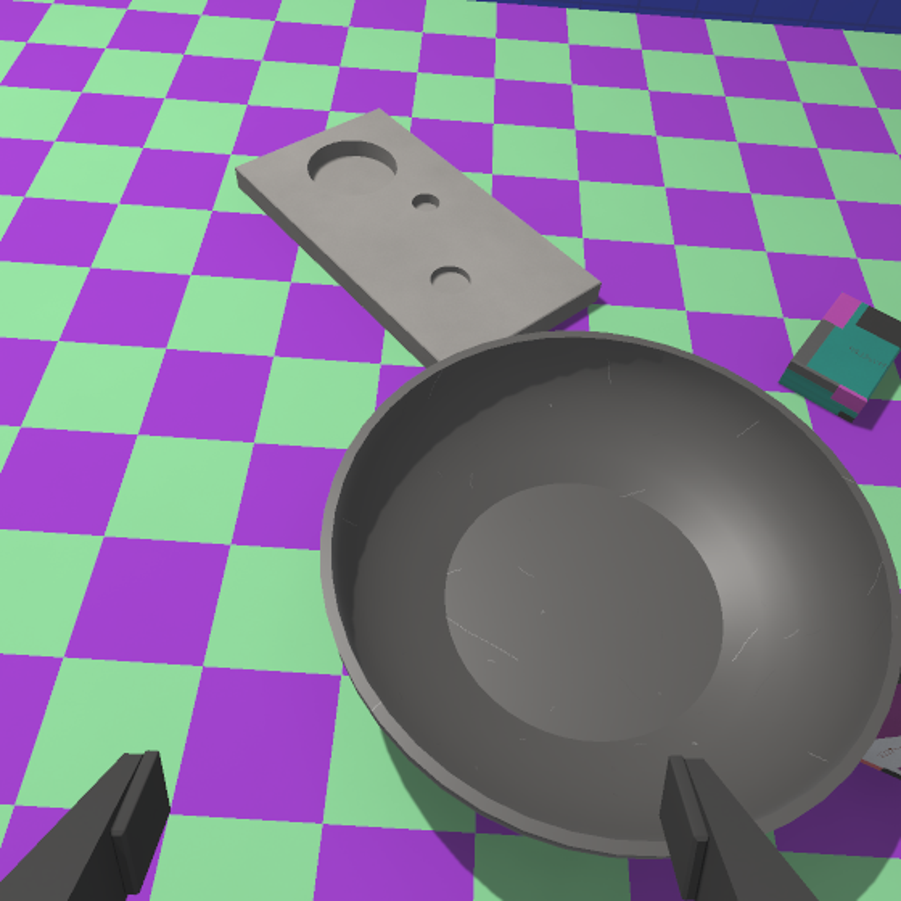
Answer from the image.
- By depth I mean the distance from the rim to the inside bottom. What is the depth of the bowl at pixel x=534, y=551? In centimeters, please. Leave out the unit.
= 4.0
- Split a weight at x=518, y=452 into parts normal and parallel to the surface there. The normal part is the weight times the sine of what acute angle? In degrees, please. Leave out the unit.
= 57
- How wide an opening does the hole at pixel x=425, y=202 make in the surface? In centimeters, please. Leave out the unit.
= 1.3
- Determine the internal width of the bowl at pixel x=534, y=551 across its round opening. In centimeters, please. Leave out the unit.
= 15.9
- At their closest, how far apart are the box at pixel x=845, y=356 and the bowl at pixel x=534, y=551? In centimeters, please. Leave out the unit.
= 5.8
